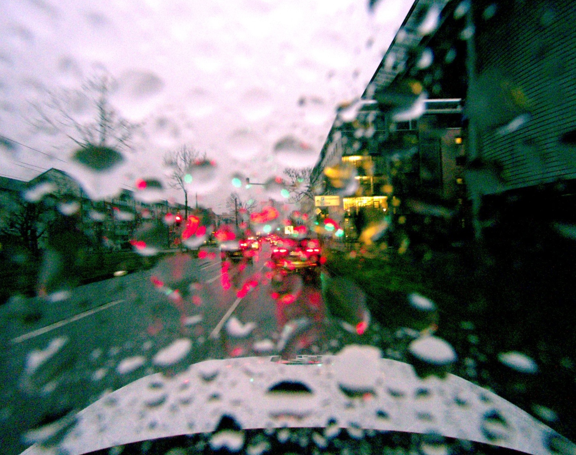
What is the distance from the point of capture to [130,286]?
10248 millimetres

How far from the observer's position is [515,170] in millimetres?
18730

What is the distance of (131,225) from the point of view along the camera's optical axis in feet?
215

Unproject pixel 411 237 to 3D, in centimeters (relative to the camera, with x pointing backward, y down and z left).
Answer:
(-2898, 93, -1141)

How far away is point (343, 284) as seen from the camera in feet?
32.1

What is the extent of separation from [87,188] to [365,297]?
7945 centimetres

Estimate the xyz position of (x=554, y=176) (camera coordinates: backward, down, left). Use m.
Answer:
(-16.34, -2.60, -13.95)

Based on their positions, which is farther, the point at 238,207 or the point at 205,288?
the point at 238,207

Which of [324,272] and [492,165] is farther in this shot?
[492,165]

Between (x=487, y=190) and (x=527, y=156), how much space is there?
161 inches

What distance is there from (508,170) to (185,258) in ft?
71.1

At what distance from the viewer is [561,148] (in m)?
16.0

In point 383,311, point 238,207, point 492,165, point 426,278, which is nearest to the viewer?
point 383,311

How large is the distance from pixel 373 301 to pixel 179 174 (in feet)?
84.8

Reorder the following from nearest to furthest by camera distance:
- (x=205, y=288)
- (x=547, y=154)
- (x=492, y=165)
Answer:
(x=205, y=288) < (x=547, y=154) < (x=492, y=165)

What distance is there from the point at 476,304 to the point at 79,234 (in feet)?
256

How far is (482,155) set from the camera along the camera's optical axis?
19.3m

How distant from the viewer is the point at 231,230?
20.2 m

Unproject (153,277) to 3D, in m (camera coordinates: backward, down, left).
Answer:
(-12.22, 1.94, 5.18)

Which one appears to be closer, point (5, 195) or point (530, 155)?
point (530, 155)

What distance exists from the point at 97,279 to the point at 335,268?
910 cm

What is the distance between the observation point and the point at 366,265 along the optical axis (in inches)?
497

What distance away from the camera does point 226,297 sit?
26.2 ft
